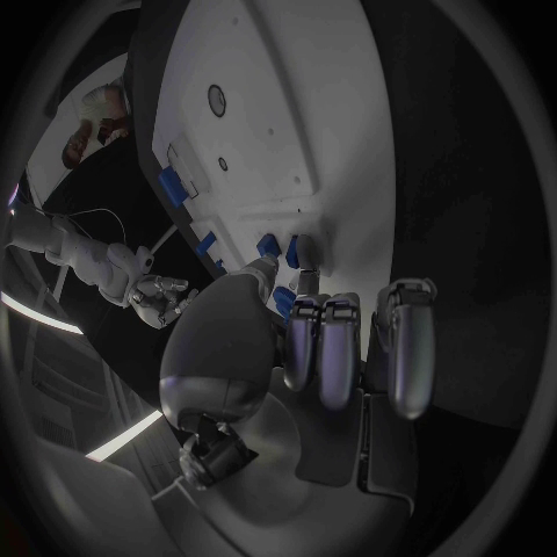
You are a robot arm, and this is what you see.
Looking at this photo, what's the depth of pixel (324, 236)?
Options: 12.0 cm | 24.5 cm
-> 12.0 cm
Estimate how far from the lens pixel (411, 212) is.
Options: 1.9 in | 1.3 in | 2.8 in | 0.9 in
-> 2.8 in
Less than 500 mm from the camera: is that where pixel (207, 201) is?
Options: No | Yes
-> Yes
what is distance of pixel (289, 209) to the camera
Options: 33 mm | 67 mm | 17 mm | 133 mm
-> 133 mm
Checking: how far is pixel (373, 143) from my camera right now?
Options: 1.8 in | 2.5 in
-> 2.5 in
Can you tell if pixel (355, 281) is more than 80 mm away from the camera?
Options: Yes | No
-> Yes
